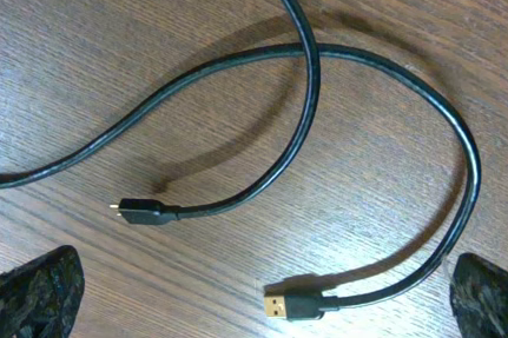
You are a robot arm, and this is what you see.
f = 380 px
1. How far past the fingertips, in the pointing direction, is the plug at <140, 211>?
roughly 7.7 centimetres
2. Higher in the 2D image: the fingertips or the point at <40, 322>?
the fingertips
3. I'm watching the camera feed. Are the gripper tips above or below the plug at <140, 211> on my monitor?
below
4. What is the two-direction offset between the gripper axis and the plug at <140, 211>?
6.2 centimetres to the left / 4.0 centimetres down
